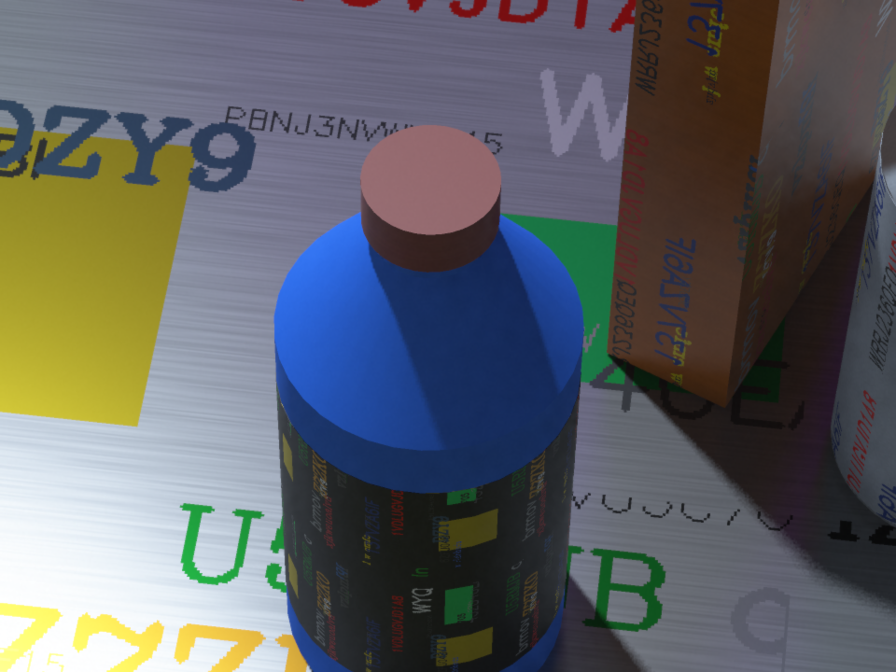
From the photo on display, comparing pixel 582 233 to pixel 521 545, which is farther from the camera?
pixel 582 233

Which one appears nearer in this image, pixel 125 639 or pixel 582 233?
pixel 125 639

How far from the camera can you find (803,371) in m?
0.909

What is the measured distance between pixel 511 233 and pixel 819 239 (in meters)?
0.181

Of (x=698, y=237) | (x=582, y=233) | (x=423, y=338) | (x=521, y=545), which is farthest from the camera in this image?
(x=582, y=233)

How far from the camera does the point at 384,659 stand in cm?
82.4

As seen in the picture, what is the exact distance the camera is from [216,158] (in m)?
0.950

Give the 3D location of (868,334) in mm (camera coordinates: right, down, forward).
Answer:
(102, 0, 835)

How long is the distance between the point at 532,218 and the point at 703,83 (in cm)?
13.8

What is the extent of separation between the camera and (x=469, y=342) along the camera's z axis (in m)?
0.743

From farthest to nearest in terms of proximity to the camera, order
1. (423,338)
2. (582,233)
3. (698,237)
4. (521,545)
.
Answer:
(582,233) > (698,237) > (521,545) > (423,338)

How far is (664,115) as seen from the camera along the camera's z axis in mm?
825

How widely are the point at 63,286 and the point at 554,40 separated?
0.527 feet

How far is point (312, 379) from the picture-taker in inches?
29.77

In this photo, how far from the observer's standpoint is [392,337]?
29.24 inches

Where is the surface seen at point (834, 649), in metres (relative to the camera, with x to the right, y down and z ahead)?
(0.097, 0.078, 0.858)

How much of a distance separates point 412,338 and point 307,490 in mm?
62

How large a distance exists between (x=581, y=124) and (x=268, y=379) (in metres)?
0.122

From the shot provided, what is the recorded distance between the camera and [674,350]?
35.19 inches

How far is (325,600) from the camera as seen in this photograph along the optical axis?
0.818 meters

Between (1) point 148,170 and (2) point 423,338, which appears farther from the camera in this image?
(1) point 148,170

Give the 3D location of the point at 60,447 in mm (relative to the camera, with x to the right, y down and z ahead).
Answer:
(-101, 29, 892)

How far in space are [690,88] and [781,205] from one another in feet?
0.200
